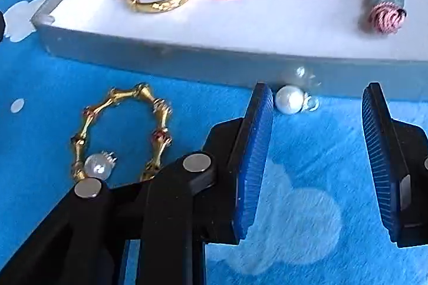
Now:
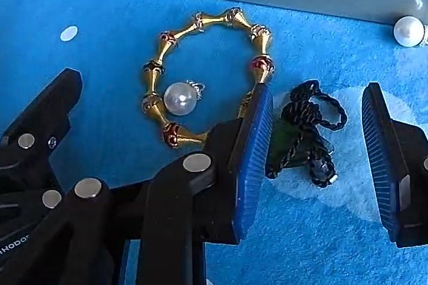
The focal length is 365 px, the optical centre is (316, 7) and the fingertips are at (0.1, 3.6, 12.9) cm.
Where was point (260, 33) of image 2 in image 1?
[160, 107]
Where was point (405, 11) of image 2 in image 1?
[286, 80]
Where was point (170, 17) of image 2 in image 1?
[92, 91]
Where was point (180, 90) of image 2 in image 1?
[97, 160]
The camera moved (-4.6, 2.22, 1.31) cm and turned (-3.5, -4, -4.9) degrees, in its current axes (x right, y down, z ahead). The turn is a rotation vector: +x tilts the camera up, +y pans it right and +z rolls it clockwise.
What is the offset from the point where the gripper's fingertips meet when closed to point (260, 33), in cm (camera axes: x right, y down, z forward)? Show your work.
Same point in image 1: (160, 107)
Lens distortion: too large to triangulate
Depth ~ 16.2 cm
Right of the camera = (x - centre x) * depth / focal length = (260 - 316) * 16.2 / 365 = -2.5 cm
Down from the camera = (y - centre y) * depth / focal length = (33 - 7) * 16.2 / 365 = 1.2 cm
From the fingertips = (right, down, depth) - fingertips = (-2.5, 1.2, 16.2) - (0.1, 3.6, 12.9) = (-2.6, -2.4, 3.3) cm
Is that point where the fingertips would close? no
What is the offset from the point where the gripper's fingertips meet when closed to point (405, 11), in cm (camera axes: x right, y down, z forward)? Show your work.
Same point in image 1: (286, 80)
Lens distortion: small
With the camera's turn undone = (286, 80) rotated by (3.5, 4, 4.9) degrees = (307, 55)
Shift in x = 307 - 405 = -98 px
Pixels from centre = 307 - 316 = -9 px
Depth = (focal length * move right - pixels from centre * move ahead) / shift = (365 * (-4.6) - (-9) * 1.31) / (-98) = (-1679 - (-11.79)) / (-98) = -1667.21 / (-98) = 17.0 cm
Right of the camera = (x - centre x) * depth / focal length = (405 - 316) * 17.0 / 365 = 4.1 cm
Down from the camera = (y - centre y) * depth / focal length = (11 - 7) * 17.0 / 365 = 0.2 cm
From the fingertips = (right, down, depth) - fingertips = (4.1, 0.2, 17.0) - (0.1, 3.6, 12.9) = (4.0, -3.4, 4.1) cm
Is that point where the fingertips would close? no
